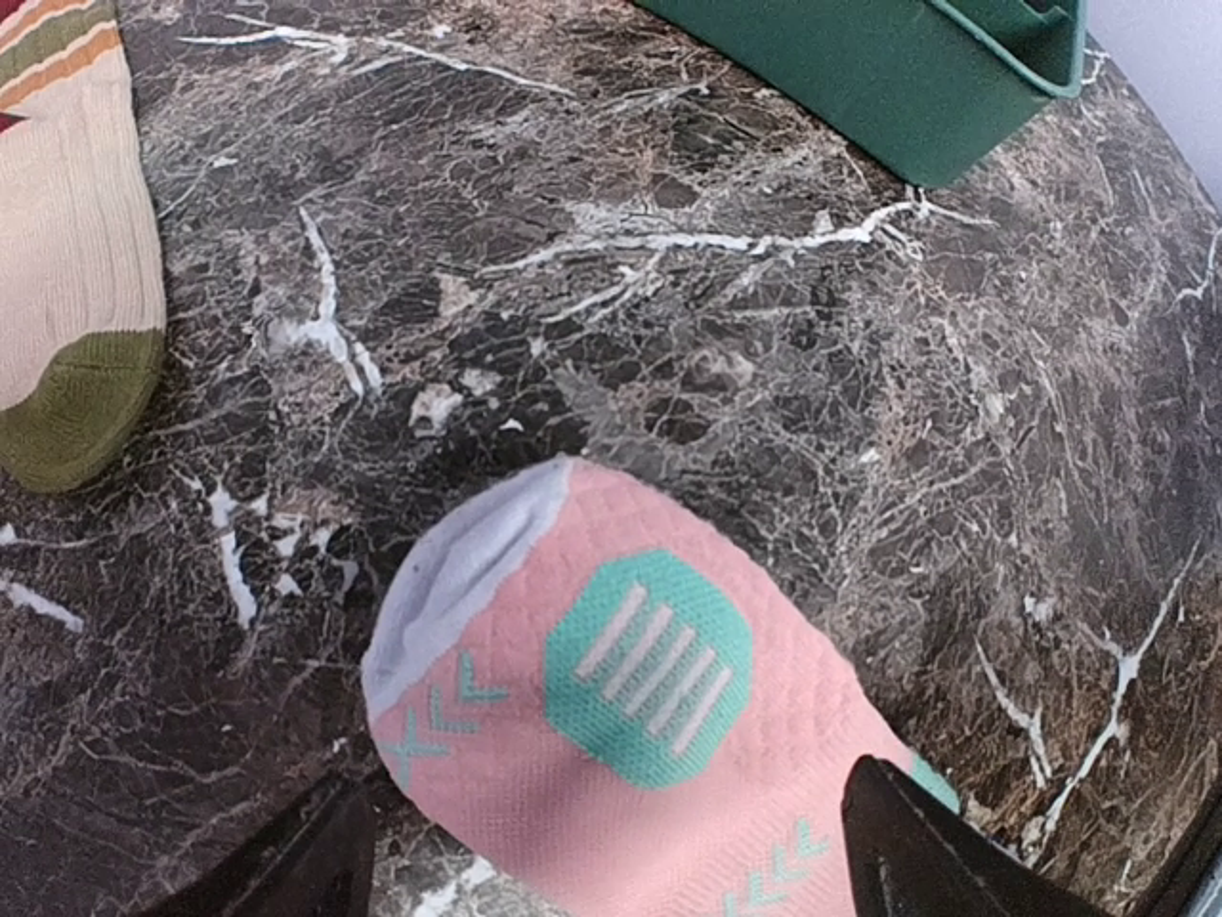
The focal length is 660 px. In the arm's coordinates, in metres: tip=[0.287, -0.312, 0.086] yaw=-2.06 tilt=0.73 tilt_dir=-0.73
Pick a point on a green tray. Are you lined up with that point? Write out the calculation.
Green tray: pixel (927, 81)
Where the gripper would land if it went straight down: (567, 762)
Offset right in the image ~ 0.126 m
Offset up in the image ~ 0.205 m
Image right, in the arm's axes = (cos(yaw), sin(yaw)) = (cos(-2.06), sin(-2.06)) = (-0.470, -0.883)
Image up, in the arm's axes = (-sin(yaw), cos(yaw)) = (0.883, -0.470)
Move = offset right * image right + offset up * image up = 0.126 * (-0.470, -0.883) + 0.205 * (0.883, -0.470) = (0.122, -0.208) m
New position = tip + move = (0.287, -0.312) + (0.122, -0.208) = (0.409, -0.520) m
Length of the move = sqrt(0.122**2 + (-0.208)**2) = 0.241 m
Lined up (within 0.02 m)? 0.241 >= 0.02, so no
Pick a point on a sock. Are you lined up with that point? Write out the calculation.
Sock: pixel (600, 696)
Where the gripper would land if it went straight down: (567, 762)
Offset right in the image ~ 0.007 m
Offset up in the image ~ 0.014 m
Image right, in the arm's axes = (cos(yaw), sin(yaw)) = (cos(-2.06), sin(-2.06)) = (-0.470, -0.883)
Image up, in the arm's axes = (-sin(yaw), cos(yaw)) = (0.883, -0.470)
Move = offset right * image right + offset up * image up = 0.007 * (-0.470, -0.883) + 0.014 * (0.883, -0.470) = (0.009, -0.013) m
New position = tip + move = (0.287, -0.312) + (0.009, -0.013) = (0.296, -0.325) m
Length of the move = sqrt(0.009**2 + (-0.013)**2) = 0.016 m
Lined up (within 0.02 m)? 0.016 < 0.02, so yes
